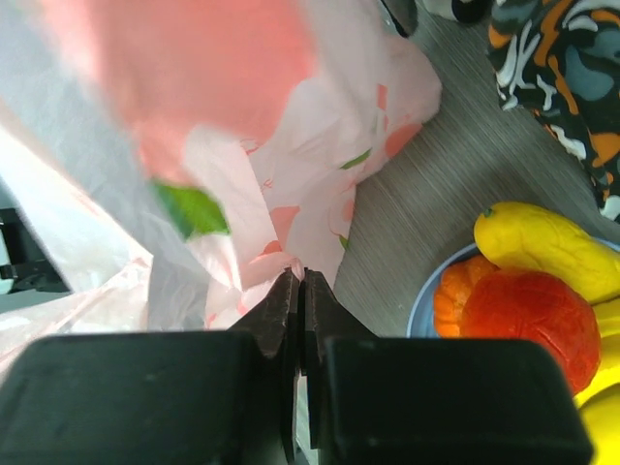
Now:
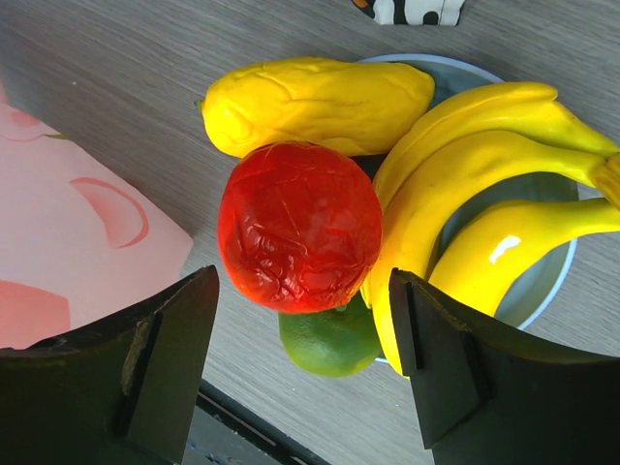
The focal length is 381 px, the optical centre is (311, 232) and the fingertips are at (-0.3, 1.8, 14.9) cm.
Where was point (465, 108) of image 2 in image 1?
out of view
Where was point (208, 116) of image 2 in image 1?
[495, 225]
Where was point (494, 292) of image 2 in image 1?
out of view
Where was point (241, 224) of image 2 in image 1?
[522, 321]
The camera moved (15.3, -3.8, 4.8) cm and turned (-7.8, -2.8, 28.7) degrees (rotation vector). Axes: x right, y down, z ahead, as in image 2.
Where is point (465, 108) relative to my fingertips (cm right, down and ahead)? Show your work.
In image 1: out of view, so can't triangulate
Depth ≈ 16.8 cm
Right of the camera = (x - centre x) * depth / focal length = (465 - 311) * 16.8 / 381 = 6.8 cm
Down from the camera = (y - centre y) * depth / focal length = (108 - 232) * 16.8 / 381 = -5.5 cm
Offset = (right, down, depth) - fingertips = (6.8, -5.5, 16.8) - (-0.3, 1.8, 14.9) = (7.1, -7.3, 1.9) cm
Between the fingers? no
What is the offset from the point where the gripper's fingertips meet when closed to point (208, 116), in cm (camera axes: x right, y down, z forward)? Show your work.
In image 1: (495, 225)
Lens distortion: small
Without the rotation = (495, 225) rotated by (7.8, 2.8, -28.7) degrees = (483, 76)
Disparity in x = 483 - 208 = 275 px
Pixels from centre = 483 - 311 = 172 px
Depth = (focal length * move right - pixels from centre * move ahead) / disparity = (381 * 15.3 - 172 * 4.8) / 275 = (5829.3 - 825.6) / 275 = 5003.7 / 275 = 18.2 cm
Right of the camera = (x - centre x) * depth / focal length = (208 - 311) * 18.2 / 381 = -4.9 cm
Down from the camera = (y - centre y) * depth / focal length = (116 - 232) * 18.2 / 381 = -5.5 cm
Offset = (right, down, depth) - fingertips = (-4.9, -5.5, 18.2) - (-0.3, 1.8, 14.9) = (-4.6, -7.3, 3.3) cm
Between the fingers? no
